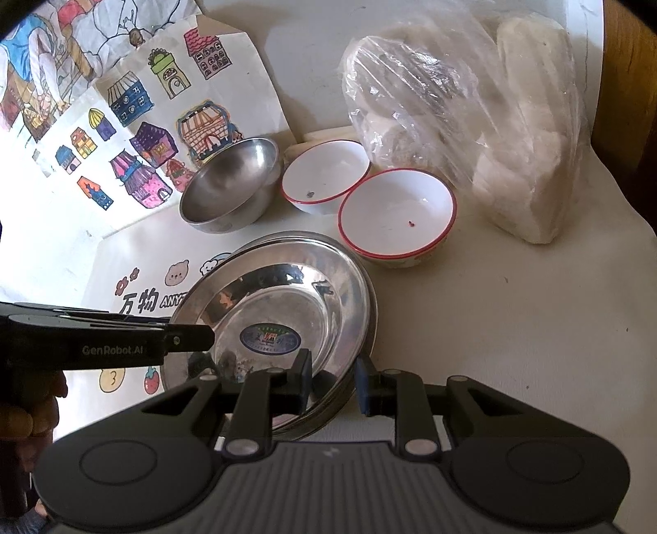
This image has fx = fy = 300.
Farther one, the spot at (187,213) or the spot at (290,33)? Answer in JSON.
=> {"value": "spot at (187,213)"}
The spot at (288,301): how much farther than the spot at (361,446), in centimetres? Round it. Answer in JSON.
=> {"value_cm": 14}
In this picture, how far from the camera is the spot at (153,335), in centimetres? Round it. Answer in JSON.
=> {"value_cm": 13}
